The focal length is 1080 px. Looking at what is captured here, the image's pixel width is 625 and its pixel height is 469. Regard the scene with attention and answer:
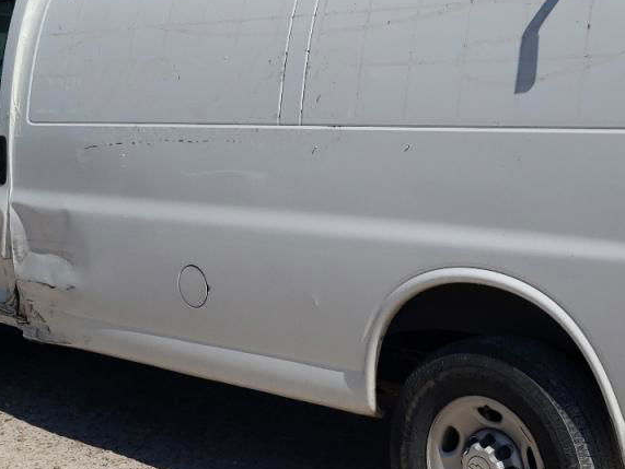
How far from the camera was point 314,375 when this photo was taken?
14.1 ft

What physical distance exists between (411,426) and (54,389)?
3.19 metres

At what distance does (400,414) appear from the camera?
4.00 metres

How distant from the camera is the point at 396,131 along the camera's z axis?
391 centimetres

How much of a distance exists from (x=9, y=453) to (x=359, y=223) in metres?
2.40

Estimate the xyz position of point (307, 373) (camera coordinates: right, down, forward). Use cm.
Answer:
(-2, 55, 433)

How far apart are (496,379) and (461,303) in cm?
37

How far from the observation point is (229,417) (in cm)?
590

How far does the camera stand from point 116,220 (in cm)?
504

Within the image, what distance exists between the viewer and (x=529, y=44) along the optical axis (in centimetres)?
356

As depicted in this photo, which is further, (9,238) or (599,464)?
(9,238)

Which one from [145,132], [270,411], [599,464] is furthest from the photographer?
[270,411]

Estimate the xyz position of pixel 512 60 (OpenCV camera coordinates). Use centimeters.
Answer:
(68, -59, 360)

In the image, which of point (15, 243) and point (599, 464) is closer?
point (599, 464)

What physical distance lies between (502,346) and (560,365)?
0.21 metres

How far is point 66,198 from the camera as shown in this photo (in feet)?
17.5

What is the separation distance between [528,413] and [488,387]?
0.58 ft

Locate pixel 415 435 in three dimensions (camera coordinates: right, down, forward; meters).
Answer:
(0.38, 0.73, 3.95)

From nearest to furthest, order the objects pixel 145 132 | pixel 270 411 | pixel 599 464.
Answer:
pixel 599 464
pixel 145 132
pixel 270 411

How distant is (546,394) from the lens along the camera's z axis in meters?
3.49

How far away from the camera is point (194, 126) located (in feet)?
15.3

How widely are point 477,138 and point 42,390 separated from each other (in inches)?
149
